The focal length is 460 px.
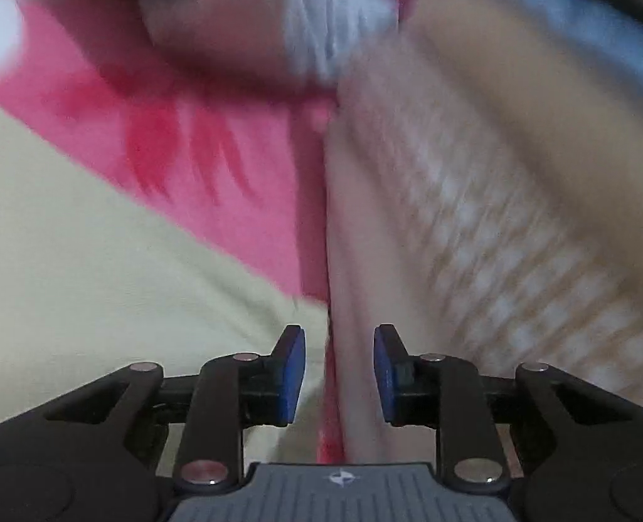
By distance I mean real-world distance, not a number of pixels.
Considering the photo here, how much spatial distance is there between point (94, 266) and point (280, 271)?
0.107 m

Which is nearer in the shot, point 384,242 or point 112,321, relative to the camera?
point 112,321

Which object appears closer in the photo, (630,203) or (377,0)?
(630,203)

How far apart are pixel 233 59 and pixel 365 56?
8.8 centimetres

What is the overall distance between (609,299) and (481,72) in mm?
126

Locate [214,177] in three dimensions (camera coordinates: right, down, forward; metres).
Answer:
(-0.058, -0.045, 0.249)

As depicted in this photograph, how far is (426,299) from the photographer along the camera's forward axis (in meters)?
0.190

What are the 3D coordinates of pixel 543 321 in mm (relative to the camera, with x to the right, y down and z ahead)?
(67, 19, 130)

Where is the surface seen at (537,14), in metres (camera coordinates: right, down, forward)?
(0.090, -0.102, 0.161)

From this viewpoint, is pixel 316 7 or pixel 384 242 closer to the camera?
pixel 384 242

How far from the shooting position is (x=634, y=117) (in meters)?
0.117

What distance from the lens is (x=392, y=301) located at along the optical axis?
211mm

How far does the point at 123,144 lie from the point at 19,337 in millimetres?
124

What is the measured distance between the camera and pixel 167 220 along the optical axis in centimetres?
19.2

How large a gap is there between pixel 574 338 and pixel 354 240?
0.150 m

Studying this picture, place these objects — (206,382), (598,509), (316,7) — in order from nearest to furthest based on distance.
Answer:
(598,509), (206,382), (316,7)

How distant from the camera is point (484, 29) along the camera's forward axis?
0.627 ft

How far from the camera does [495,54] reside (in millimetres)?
184

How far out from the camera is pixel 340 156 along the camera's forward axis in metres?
0.304

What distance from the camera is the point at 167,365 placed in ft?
0.499

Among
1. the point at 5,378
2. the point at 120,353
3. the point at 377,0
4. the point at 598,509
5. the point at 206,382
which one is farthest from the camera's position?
the point at 377,0

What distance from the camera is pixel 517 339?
0.135 m

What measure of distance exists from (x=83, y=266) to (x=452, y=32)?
0.206 metres
